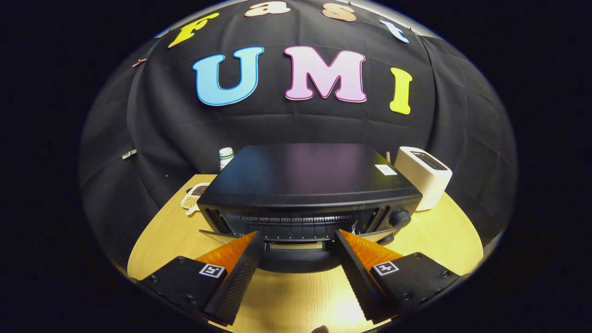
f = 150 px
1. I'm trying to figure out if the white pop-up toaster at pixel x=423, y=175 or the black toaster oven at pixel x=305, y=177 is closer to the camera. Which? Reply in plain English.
The black toaster oven, I think.
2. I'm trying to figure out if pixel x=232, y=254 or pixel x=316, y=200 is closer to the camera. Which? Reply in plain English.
Pixel x=232, y=254, I think.
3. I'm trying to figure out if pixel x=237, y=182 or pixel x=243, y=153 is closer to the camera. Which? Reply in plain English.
Pixel x=237, y=182, I think.
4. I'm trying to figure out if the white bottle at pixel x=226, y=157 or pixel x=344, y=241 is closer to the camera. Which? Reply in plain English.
Pixel x=344, y=241, I think.
